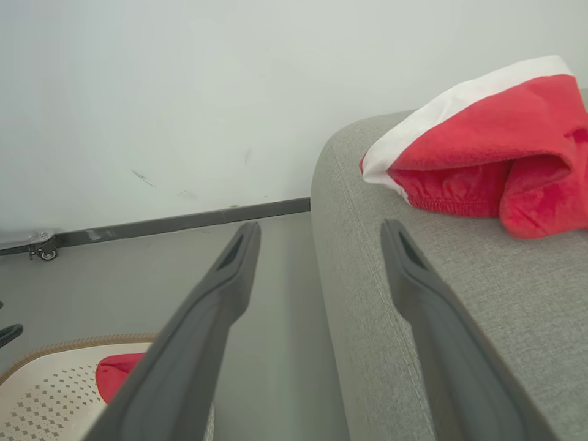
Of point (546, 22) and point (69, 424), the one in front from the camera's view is point (69, 424).
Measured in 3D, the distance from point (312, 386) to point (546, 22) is 84 cm.
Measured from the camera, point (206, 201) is 82 cm away.
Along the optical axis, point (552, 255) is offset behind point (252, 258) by 10 cm.
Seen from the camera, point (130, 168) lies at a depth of 75 cm.
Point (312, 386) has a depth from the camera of 50 cm.
